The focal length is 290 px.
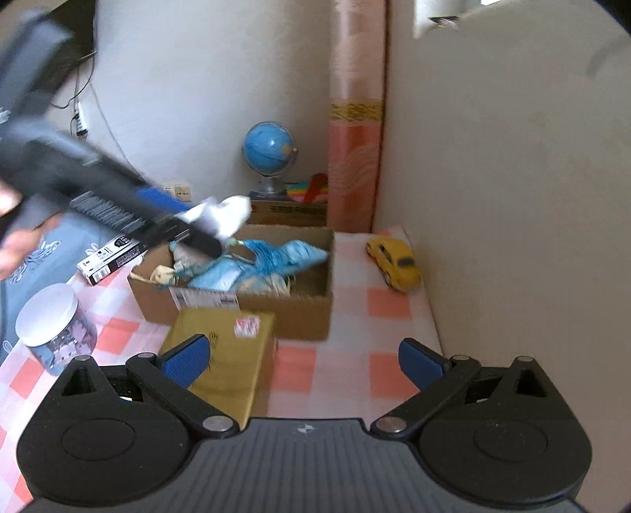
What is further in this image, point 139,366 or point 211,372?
point 211,372

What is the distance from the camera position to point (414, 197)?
471mm

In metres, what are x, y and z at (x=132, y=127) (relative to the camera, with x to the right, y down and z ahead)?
(-0.857, -0.700, 1.130)

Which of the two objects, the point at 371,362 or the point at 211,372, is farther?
the point at 371,362

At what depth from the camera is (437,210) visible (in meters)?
0.358

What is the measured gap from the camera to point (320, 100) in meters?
1.053

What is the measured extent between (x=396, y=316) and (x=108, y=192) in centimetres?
32.0

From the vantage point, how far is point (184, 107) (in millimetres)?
1083

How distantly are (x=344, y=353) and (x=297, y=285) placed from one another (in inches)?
4.65

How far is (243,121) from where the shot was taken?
3.681ft

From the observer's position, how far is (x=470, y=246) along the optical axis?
0.849 feet

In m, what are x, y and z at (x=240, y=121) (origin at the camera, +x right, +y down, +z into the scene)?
(-0.286, -0.639, 1.123)

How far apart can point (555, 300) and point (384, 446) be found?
0.160 metres

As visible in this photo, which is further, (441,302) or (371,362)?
(441,302)

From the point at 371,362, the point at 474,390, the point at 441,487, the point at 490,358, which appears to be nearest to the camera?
the point at 441,487

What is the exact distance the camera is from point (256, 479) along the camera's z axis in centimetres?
3.9

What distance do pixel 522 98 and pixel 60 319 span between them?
18.63 inches

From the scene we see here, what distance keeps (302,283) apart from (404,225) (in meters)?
0.261

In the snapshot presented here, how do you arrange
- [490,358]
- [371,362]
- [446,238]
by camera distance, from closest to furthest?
[490,358] < [371,362] < [446,238]

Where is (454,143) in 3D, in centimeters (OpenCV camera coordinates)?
(17.3, -14.8, 29.0)

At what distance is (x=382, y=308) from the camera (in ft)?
1.157

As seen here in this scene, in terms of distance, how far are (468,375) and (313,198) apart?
103.3cm

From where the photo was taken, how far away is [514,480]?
32mm
